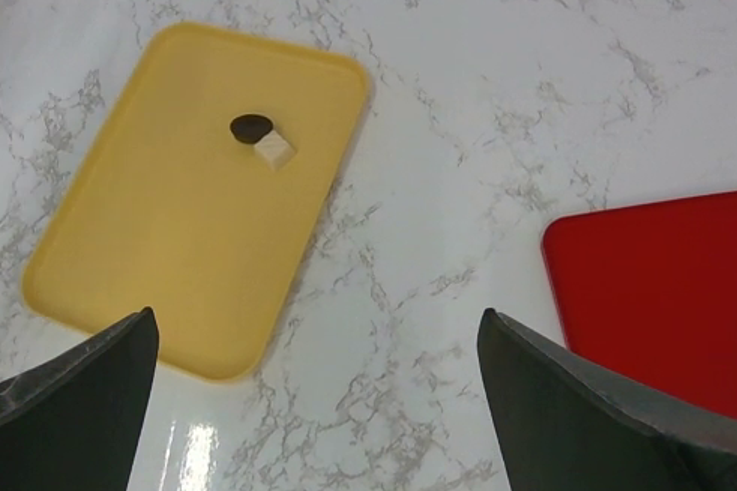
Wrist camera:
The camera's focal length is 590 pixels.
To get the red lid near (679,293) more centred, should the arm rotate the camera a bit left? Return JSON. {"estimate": "no"}
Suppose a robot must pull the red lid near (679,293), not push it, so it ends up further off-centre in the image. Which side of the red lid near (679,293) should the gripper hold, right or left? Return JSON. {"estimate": "right"}
